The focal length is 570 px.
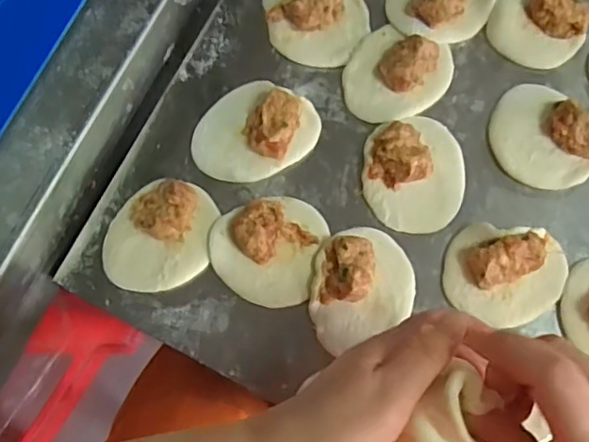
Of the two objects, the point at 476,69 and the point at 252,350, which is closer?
the point at 252,350

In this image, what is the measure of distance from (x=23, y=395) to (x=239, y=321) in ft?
2.004

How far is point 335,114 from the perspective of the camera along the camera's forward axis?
48.7 cm

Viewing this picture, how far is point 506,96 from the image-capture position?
0.490 meters

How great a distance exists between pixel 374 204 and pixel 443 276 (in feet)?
0.257

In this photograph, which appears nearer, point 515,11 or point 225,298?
point 225,298

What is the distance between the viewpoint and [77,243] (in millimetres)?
461

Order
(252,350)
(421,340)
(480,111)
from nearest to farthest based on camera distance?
1. (421,340)
2. (252,350)
3. (480,111)

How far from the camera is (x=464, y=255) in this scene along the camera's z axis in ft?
1.473

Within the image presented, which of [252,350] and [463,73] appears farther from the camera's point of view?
[463,73]

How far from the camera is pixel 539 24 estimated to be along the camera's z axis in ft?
1.619

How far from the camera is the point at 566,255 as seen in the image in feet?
1.503

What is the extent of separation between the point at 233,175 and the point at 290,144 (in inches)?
2.13

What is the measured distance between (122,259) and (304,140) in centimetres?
17.7

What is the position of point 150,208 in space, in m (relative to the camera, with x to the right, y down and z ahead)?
(-0.112, -0.010, 0.439)

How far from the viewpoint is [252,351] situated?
0.439 metres

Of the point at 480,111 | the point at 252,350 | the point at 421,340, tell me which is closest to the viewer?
the point at 421,340

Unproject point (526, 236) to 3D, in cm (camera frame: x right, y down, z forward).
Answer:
(17.4, 1.1, 43.7)

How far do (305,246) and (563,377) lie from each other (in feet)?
0.781

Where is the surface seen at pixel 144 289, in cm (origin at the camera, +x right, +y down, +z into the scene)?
(-11.7, 5.3, 43.8)

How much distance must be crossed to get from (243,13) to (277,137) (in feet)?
0.441

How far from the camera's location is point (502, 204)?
1.547 ft

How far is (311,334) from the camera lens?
43.9 cm
